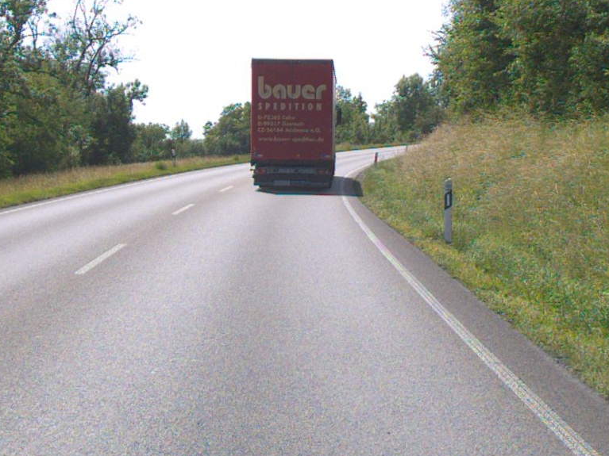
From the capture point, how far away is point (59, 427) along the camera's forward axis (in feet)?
22.9

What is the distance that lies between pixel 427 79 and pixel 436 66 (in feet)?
11.6

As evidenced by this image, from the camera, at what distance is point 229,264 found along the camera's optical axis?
1608cm

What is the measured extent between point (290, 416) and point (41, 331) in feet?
12.3

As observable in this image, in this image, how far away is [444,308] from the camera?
1203 centimetres

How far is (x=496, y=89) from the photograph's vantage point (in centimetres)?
4556

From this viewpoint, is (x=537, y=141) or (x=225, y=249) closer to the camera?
(x=225, y=249)

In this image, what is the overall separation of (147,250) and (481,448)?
11.8 m

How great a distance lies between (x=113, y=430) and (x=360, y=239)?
44.2 ft

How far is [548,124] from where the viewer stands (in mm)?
30468

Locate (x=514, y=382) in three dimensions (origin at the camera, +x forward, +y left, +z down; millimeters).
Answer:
(8500, -1374, 959)

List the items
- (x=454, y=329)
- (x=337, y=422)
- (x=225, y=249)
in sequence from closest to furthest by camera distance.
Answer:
(x=337, y=422)
(x=454, y=329)
(x=225, y=249)

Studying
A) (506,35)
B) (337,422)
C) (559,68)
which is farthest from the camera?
(506,35)

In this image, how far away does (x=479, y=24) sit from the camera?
41942mm

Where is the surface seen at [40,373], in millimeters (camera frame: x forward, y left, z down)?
(8627, 1769, 925)

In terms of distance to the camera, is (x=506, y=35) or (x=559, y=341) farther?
(x=506, y=35)

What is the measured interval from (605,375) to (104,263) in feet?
28.7

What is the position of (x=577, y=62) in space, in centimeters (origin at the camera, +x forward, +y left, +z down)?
(2976, -634, -367)

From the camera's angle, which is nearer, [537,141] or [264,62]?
[537,141]

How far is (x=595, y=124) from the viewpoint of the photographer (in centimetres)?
2698

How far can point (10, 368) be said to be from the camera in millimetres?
8670

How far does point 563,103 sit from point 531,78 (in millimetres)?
4028

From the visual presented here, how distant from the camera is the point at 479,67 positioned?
46.2 metres
